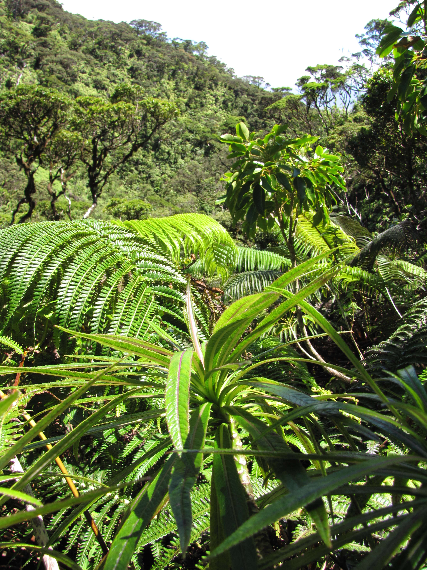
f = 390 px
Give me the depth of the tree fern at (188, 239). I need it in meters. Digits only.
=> 2.305
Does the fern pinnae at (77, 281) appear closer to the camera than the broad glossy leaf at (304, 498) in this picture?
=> No
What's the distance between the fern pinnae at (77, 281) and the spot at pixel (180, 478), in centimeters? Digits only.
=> 102.4
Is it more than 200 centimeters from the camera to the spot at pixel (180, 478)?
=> No
